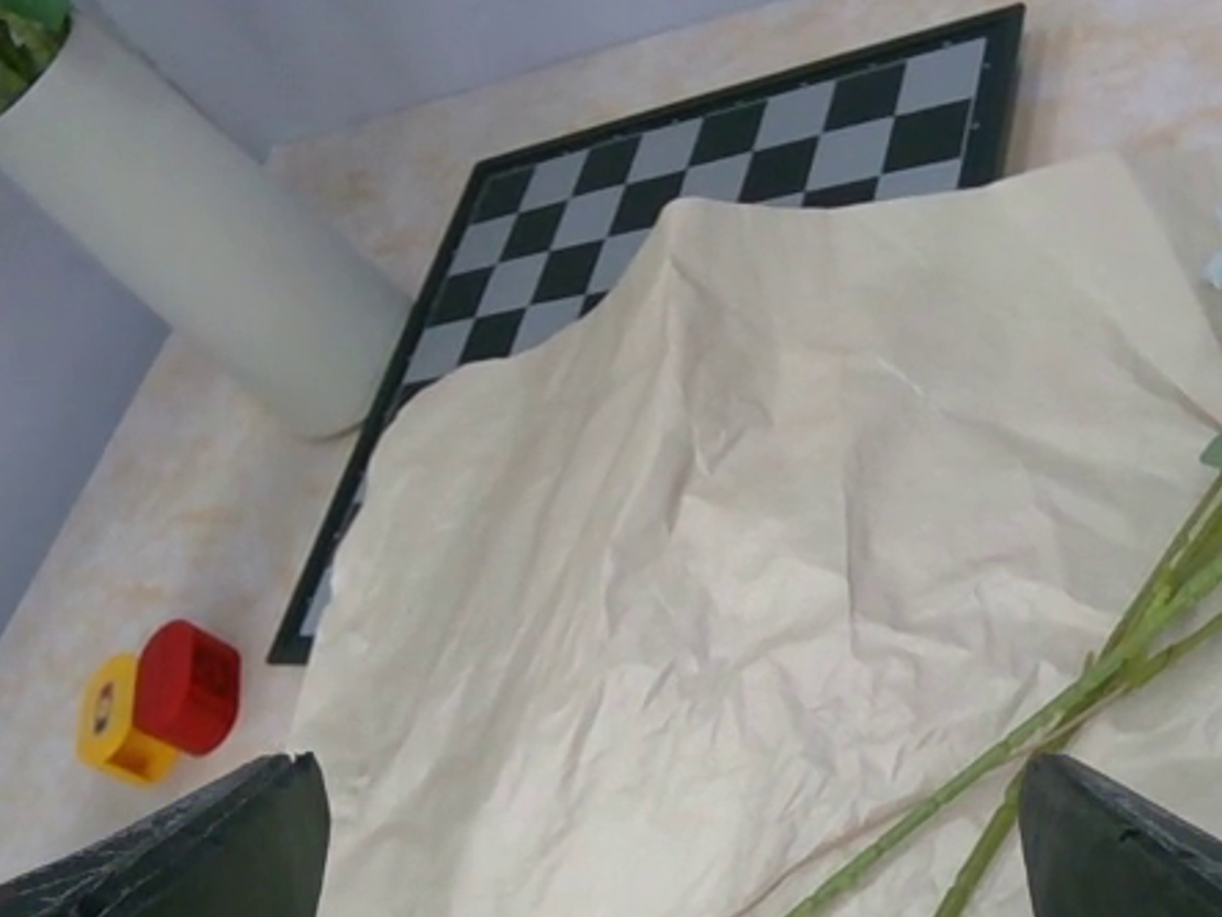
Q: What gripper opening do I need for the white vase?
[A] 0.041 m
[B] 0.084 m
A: [B] 0.084 m
